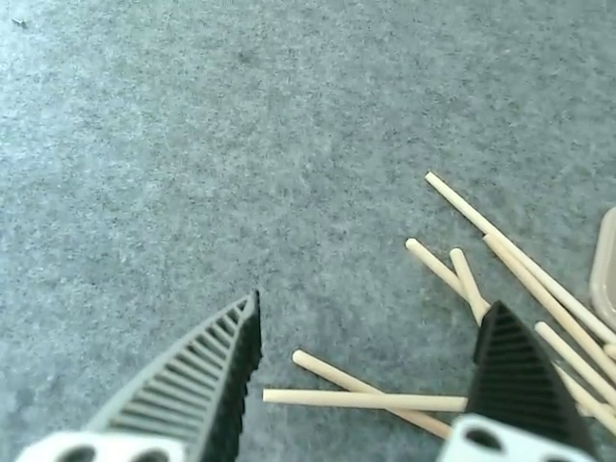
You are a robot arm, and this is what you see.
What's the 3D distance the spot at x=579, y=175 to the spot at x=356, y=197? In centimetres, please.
11.1cm
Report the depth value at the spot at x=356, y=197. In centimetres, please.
20.6cm
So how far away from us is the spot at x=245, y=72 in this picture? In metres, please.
0.232m
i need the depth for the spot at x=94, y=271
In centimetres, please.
19.0cm
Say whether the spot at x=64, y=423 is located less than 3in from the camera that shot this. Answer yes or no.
No
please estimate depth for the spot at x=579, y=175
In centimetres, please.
21.3cm
